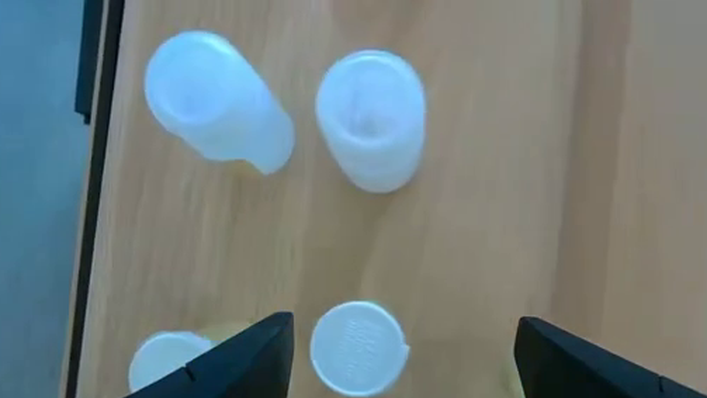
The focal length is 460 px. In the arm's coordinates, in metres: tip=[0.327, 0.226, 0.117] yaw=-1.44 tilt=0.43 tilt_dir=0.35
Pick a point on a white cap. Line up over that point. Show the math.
White cap: at (359, 349)
Where the gripper would land: (408, 329)
Offset right in the picture: about -0.014 m
Offset up in the picture: about -0.005 m
Picture right, in the arm's axes = (cos(yaw), sin(yaw)) = (cos(-1.44), sin(-1.44)) = (0.130, -0.991)
Picture up, in the arm's axes = (-sin(yaw), cos(yaw)) = (0.991, 0.130)
Move = offset right * picture right + offset up * picture up = -0.014 * (0.130, -0.991) + (-0.005) * (0.991, 0.130) = (-0.007, 0.013) m
Target = tip + move = (0.327, 0.226) + (-0.007, 0.013) = (0.320, 0.239) m
Distance to move = sqrt((-0.007)^2 + 0.013^2) = 0.015 m
Lined up before moving (within 0.02 m)? 0.015 < 0.02, so yes
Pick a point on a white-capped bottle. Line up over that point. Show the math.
White-capped bottle: at (215, 107)
Where the gripper would land: (408, 329)
Offset right in the picture: about -0.056 m
Offset up in the picture: about 0.065 m
Picture right, in the arm's axes = (cos(yaw), sin(yaw)) = (cos(-1.44), sin(-1.44)) = (0.130, -0.991)
Picture up, in the arm's axes = (-sin(yaw), cos(yaw)) = (0.991, 0.130)
Move = offset right * picture right + offset up * picture up = -0.056 * (0.130, -0.991) + 0.065 * (0.991, 0.130) = (0.057, 0.064) m
Target = tip + move = (0.327, 0.226) + (0.057, 0.064) = (0.384, 0.290) m
Distance to move = sqrt(0.057^2 + 0.064^2) = 0.086 m
Lined up before moving (within 0.02 m)? 0.086 >= 0.02, so no
